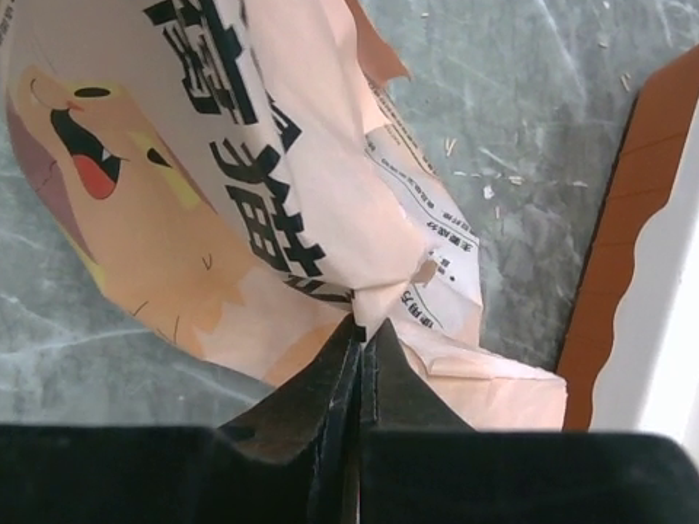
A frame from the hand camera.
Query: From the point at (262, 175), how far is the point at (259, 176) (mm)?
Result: I get 1 mm.
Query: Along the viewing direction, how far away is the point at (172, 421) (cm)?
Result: I'd say 26.2 cm.
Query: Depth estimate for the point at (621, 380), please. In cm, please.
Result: Looks like 20.5 cm.
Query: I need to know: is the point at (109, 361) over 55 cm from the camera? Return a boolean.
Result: False
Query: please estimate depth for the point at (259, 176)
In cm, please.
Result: Maybe 10.4 cm.
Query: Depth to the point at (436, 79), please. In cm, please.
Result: Close to 28.4 cm.
